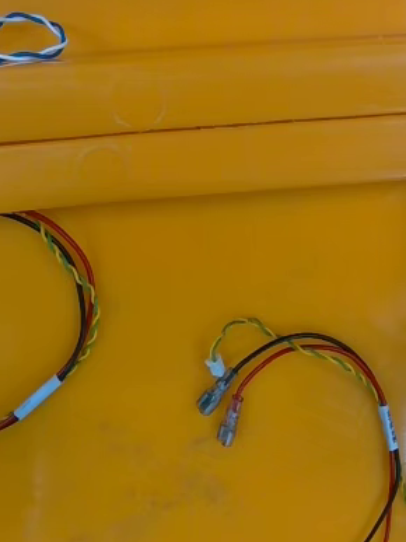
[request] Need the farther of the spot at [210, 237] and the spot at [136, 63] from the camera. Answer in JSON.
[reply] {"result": "spot at [210, 237]"}
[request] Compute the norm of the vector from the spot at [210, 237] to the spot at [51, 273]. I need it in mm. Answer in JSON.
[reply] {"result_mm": 59}
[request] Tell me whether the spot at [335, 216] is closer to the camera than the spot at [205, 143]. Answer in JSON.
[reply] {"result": false}
